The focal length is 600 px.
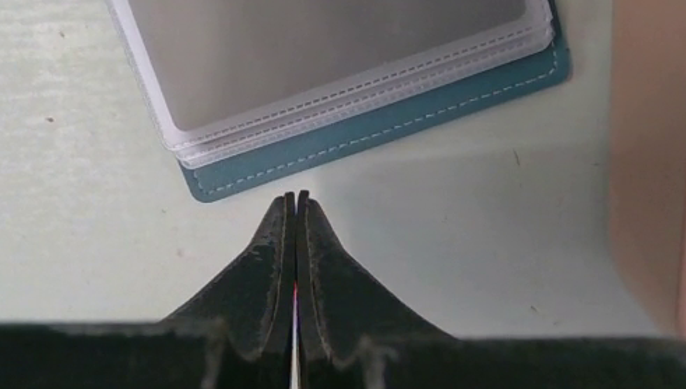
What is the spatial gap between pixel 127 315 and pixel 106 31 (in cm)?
8.7

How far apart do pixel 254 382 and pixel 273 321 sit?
0.03 meters

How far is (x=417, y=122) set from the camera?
0.16m

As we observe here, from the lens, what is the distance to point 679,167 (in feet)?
0.41

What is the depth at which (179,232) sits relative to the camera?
0.17 m

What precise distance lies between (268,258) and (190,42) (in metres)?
0.06

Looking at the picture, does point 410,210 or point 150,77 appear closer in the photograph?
point 150,77

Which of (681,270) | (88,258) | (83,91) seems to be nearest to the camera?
(681,270)

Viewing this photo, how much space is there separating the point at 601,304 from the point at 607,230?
0.03 m

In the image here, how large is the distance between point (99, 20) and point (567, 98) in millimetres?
124

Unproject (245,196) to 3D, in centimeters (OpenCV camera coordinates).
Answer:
(-2.8, 0.0, 17.0)

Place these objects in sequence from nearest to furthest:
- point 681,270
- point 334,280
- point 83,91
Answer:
point 334,280
point 681,270
point 83,91

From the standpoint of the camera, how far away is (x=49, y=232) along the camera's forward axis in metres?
0.17

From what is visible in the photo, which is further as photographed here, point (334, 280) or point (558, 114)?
point (558, 114)

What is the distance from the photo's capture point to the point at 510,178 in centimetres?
17.0

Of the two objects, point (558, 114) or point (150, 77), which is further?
point (558, 114)

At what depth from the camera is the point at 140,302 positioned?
0.18 meters

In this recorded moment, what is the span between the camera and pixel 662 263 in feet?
0.46

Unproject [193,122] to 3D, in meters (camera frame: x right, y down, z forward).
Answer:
(-0.037, -0.018, 0.144)

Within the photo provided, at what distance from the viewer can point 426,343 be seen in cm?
3.5

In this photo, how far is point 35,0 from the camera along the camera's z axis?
0.15 metres

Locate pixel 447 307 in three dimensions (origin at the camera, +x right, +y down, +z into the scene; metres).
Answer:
(0.031, 0.033, 0.187)
